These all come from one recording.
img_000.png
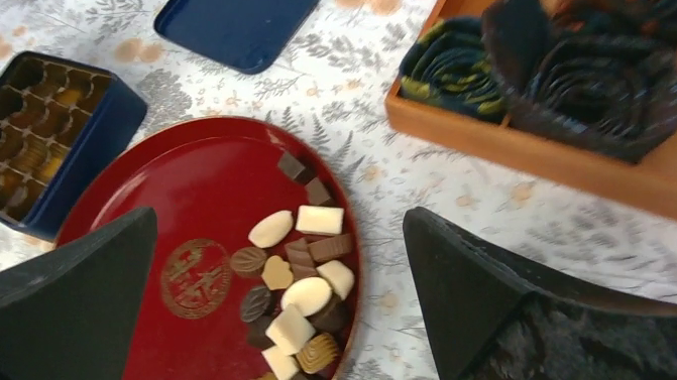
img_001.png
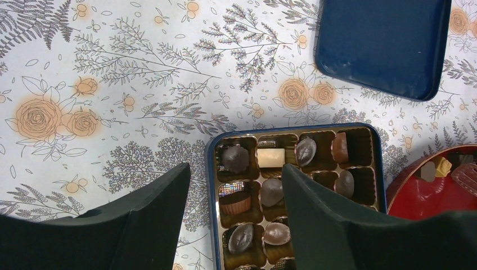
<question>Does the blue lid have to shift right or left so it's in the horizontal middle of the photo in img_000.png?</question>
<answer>Right</answer>
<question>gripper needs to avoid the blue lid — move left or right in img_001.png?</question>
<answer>Left</answer>
